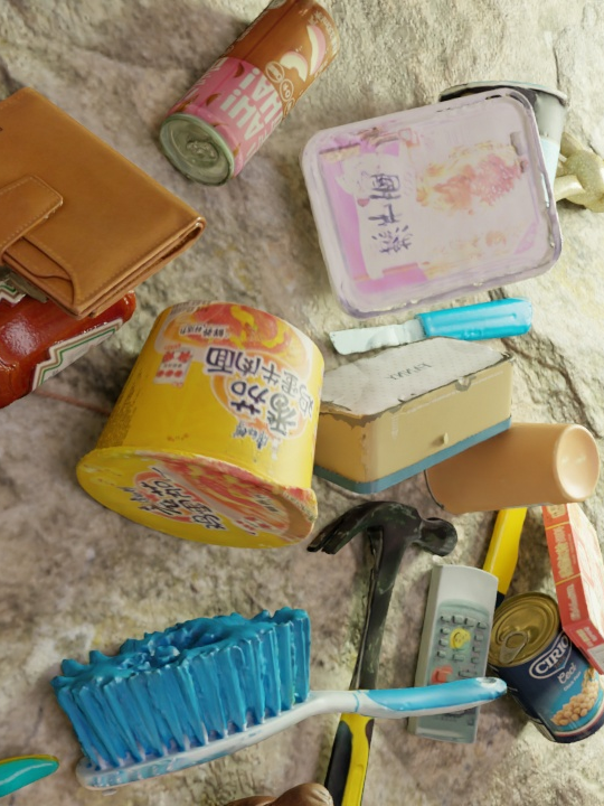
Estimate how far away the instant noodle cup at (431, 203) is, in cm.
75.3
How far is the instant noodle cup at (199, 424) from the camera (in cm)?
61.4
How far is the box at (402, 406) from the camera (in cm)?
73.7
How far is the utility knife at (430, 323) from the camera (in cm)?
82.8
